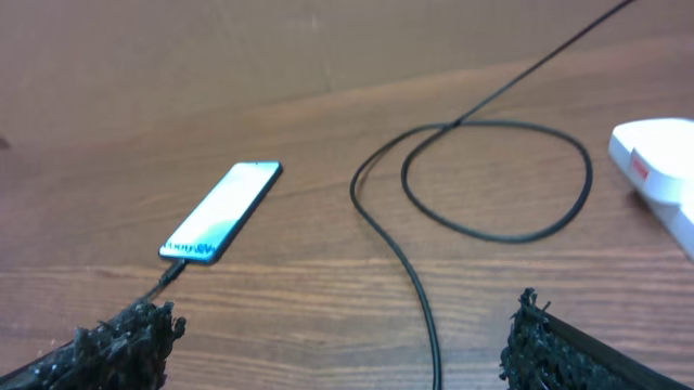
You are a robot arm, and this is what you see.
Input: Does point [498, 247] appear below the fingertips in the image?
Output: No.
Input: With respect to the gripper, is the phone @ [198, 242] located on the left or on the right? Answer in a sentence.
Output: Relative to the end effector, the phone falls on the left.
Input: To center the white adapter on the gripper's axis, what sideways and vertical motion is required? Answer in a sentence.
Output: Before approaching the white adapter, the arm must first move 0.219m right and 0.002m up.
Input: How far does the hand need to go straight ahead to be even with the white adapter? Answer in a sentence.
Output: Looking down the gripper's axis, the fingertips are behind the white adapter by 0.158m.
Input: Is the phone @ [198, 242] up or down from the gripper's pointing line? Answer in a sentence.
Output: In the gripper frame, pointing straight at the phone @ [198, 242] requires the gripper to move down.
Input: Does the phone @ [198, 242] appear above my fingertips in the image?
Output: Yes.
